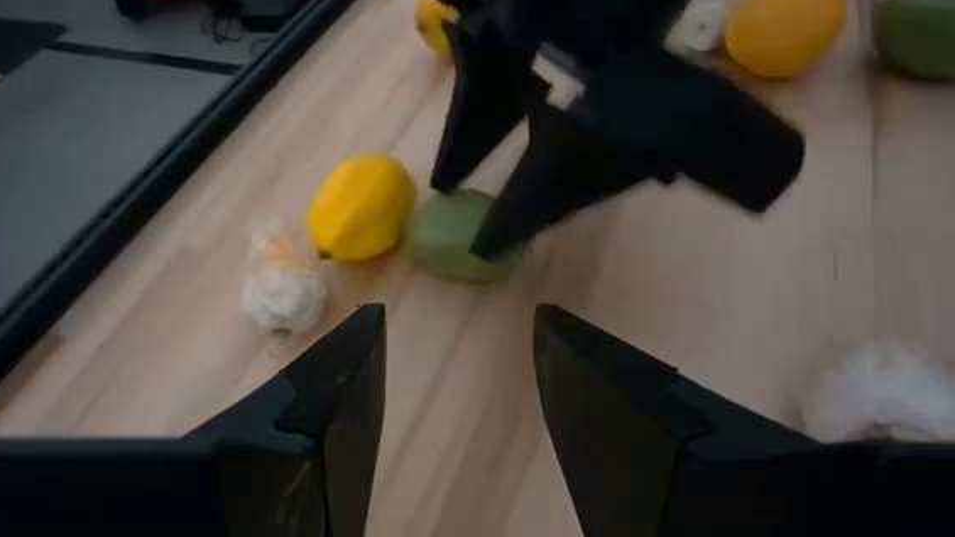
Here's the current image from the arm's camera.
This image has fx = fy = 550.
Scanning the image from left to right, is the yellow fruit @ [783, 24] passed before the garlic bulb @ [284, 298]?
No

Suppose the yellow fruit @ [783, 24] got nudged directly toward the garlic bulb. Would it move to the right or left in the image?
Left

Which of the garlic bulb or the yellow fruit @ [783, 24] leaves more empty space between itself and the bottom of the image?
The yellow fruit

